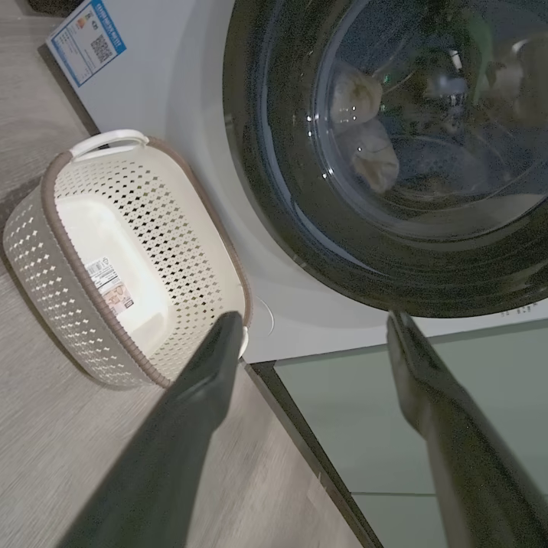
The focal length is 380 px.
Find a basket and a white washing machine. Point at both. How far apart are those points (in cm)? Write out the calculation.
Basket: at (118, 246), depth ≈ 54.3 cm
White washing machine: at (539, 173), depth ≈ 40.2 cm
Gap in the image plane ≈ 53.6 cm
Depth gap = 54.3 − 40.2 = 14.1 cm
Distance = √(gap in the image plane² + depth gap²) = √(53.6² + 14.1²) = 55.4 cm
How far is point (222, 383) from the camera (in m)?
0.08
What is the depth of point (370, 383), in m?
0.65
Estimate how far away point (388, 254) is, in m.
0.47
